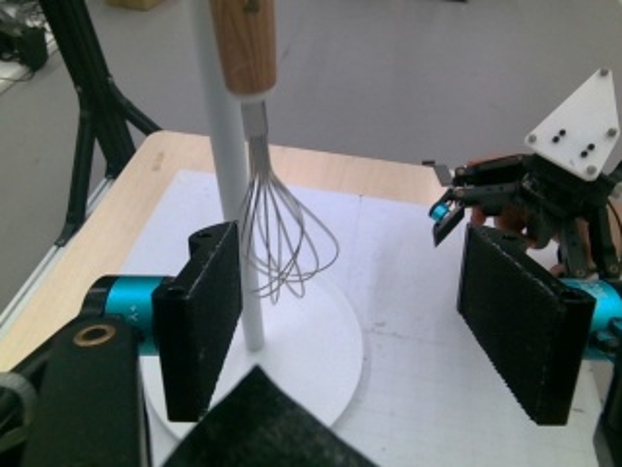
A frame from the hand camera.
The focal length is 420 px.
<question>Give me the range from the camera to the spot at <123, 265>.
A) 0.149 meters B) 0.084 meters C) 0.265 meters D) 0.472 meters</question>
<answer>D</answer>
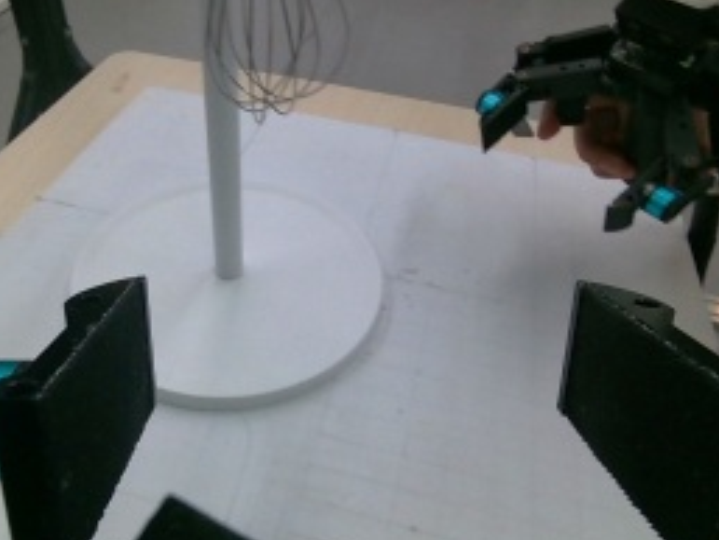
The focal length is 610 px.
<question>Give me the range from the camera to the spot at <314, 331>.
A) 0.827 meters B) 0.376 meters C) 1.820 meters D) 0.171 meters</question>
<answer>B</answer>
